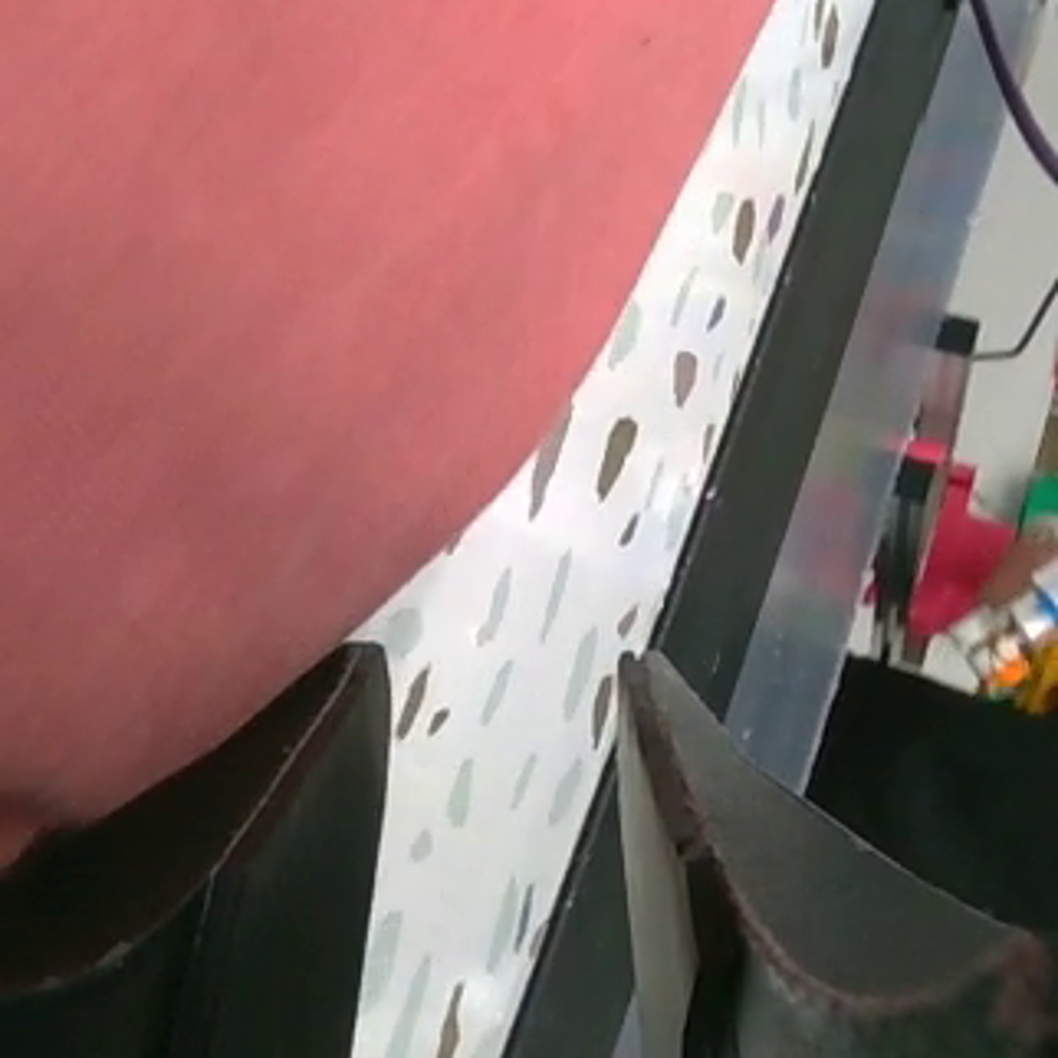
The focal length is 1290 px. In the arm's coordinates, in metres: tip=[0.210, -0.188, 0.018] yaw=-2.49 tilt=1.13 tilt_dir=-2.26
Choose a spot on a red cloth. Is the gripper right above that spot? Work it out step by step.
Red cloth: at (103, 119)
Spot straight below the gripper: (435, 650)
Offset right in the picture ≈ -0.032 m
Offset up in the picture ≈ 0.076 m
Picture right, in the arm's axes = (cos(yaw), sin(yaw)) = (cos(-2.49), sin(-2.49)) = (-0.795, -0.606)
Picture up, in the arm's axes = (-sin(yaw), cos(yaw)) = (0.606, -0.795)
Move = offset right × picture right + offset up × picture up = -0.032 × (-0.795, -0.606) + 0.076 × (0.606, -0.795) = (0.071, -0.041) m
New position = tip + move = (0.210, -0.188) + (0.071, -0.041) = (0.281, -0.229) m
Distance to move = √(0.071² + (-0.041)²) = 0.082 m
Lined up (within 0.02 m)? 0.082 ≥ 0.02, so no
